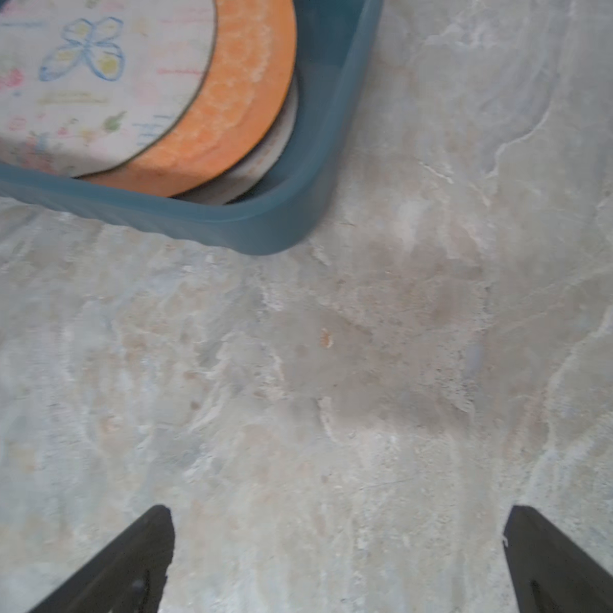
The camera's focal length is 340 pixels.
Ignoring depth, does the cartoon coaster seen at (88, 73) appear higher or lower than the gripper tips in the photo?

Higher

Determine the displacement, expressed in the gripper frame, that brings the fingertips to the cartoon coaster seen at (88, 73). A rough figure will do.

Left by 7 inches, up by 5 inches, forward by 9 inches

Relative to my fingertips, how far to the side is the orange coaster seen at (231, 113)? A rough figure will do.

Left by 3 inches

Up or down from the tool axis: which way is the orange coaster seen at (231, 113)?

Up

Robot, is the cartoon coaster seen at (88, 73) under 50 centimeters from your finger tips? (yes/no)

Yes

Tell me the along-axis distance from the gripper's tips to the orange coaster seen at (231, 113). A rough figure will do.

Roughly 7 inches

